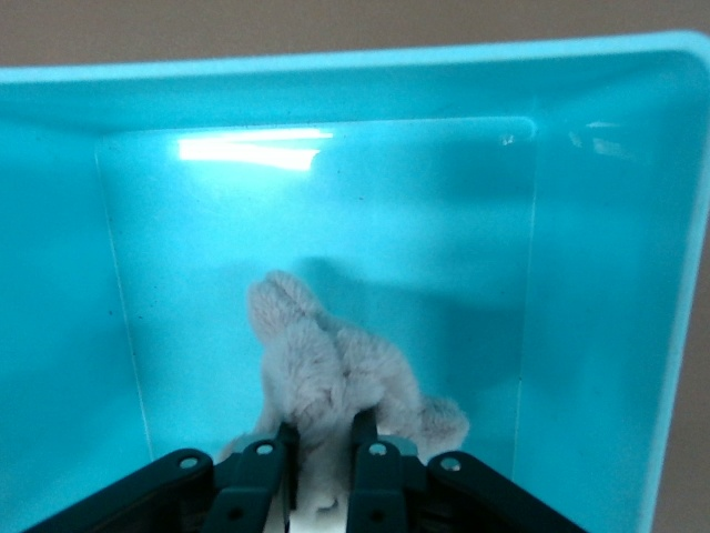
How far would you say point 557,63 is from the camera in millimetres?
109

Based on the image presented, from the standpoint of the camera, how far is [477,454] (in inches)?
9.87

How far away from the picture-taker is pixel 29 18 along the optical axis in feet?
0.657

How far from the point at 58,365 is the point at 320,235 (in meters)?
0.133

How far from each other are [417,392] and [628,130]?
0.117m

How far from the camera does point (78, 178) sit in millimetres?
203

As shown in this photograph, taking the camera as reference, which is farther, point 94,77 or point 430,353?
point 430,353

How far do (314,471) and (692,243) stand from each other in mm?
128

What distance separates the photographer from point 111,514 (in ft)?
0.307

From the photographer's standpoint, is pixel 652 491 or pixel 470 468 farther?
pixel 652 491

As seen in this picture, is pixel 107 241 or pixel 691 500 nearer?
pixel 107 241

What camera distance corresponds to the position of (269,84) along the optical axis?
12.3 cm

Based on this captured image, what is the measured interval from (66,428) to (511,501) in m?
0.197

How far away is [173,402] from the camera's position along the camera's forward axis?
250mm

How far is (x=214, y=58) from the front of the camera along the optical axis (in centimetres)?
20.2

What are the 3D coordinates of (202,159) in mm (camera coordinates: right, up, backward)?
(-78, 56, -213)

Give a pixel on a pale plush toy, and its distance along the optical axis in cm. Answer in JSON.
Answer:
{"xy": [334, 372], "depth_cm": 14.7}

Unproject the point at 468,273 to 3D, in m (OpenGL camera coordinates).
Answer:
(0.057, -0.001, -0.223)
